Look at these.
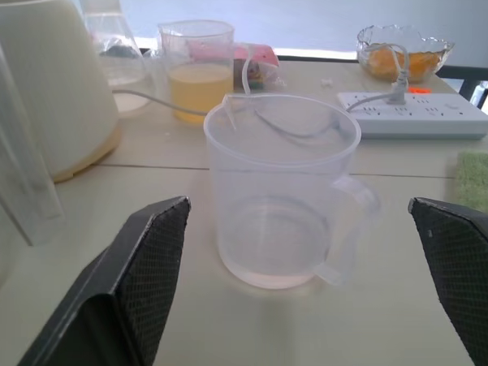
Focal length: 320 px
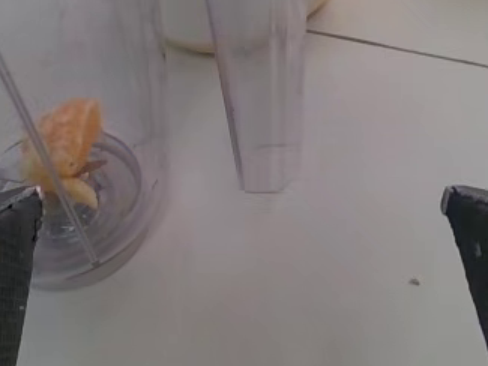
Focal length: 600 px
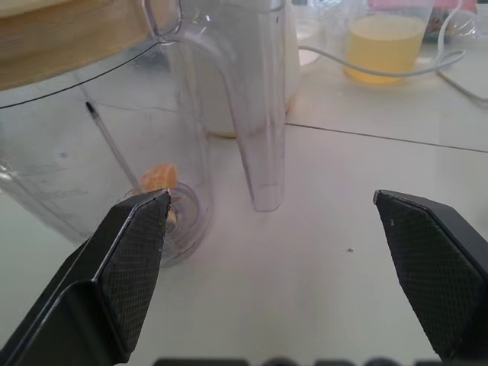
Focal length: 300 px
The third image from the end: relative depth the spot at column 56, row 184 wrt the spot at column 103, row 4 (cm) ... -9.3
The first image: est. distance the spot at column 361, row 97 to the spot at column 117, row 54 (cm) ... 32.6
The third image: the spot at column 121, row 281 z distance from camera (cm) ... 6.3
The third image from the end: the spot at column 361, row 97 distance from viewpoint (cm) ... 41.5
